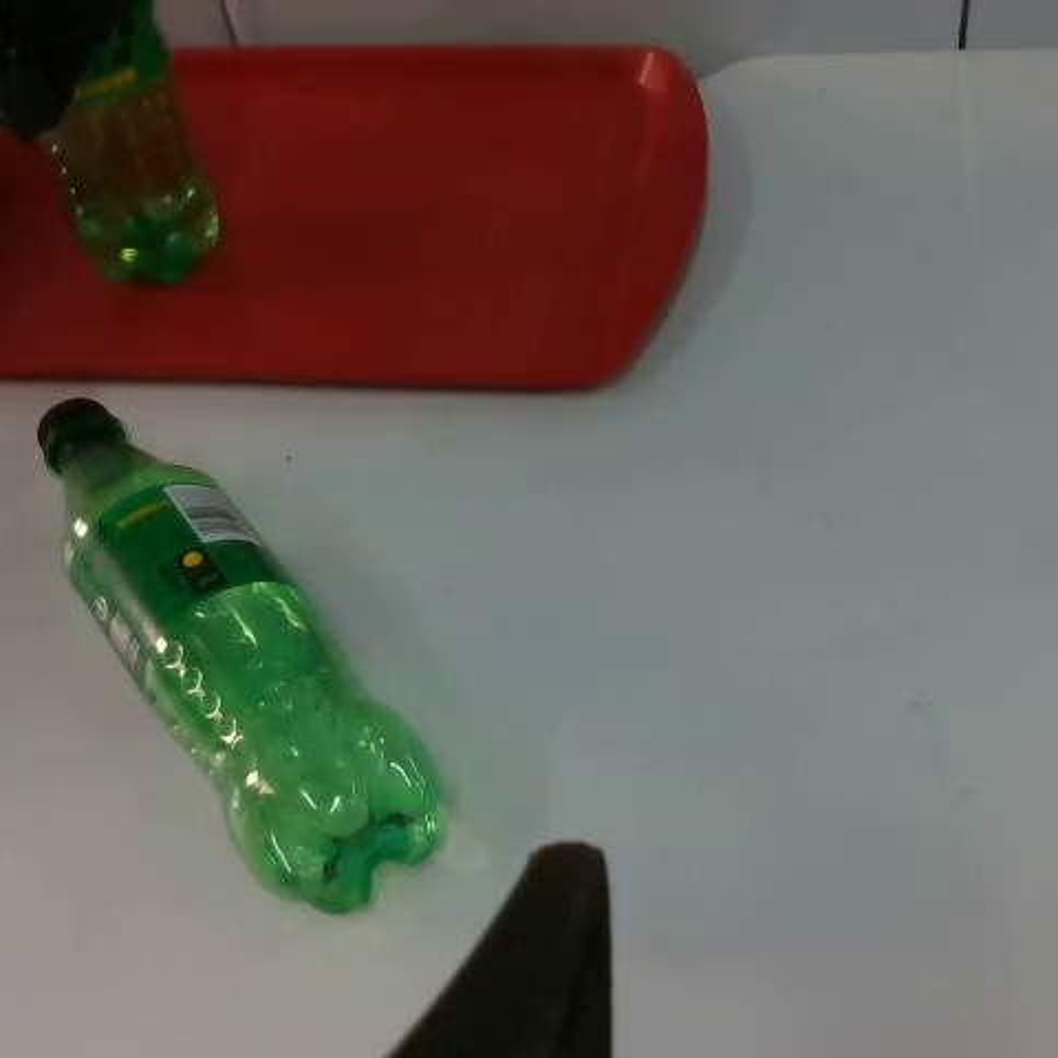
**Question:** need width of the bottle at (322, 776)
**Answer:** 5.9 cm.

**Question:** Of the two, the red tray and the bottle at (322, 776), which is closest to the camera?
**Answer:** The bottle.

